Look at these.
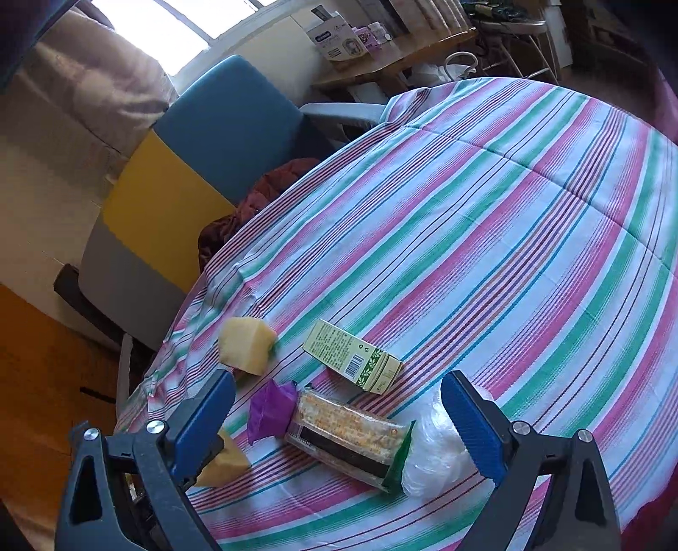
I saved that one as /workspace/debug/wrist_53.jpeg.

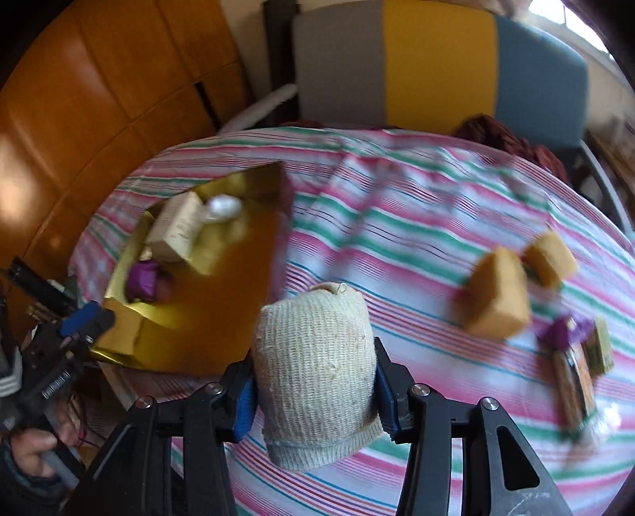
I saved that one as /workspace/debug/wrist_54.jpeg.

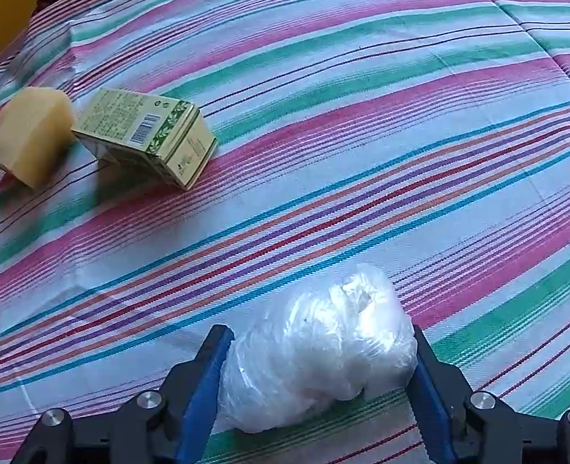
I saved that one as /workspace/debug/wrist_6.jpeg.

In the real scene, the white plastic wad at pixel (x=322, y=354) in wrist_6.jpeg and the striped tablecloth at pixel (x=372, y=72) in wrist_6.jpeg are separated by 148 mm, point to point.
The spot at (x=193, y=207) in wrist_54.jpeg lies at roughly 325 mm from the camera.
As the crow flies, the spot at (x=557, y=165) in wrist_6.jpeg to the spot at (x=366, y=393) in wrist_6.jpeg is 148 mm.
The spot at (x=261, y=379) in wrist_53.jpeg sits 260 mm from the camera.
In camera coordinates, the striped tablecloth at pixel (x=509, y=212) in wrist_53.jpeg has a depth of 185 mm.
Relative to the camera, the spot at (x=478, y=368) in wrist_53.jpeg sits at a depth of 153 mm.
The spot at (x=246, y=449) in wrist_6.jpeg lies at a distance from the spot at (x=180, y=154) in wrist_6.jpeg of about 121 mm.
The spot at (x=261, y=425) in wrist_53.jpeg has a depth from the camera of 175 mm.
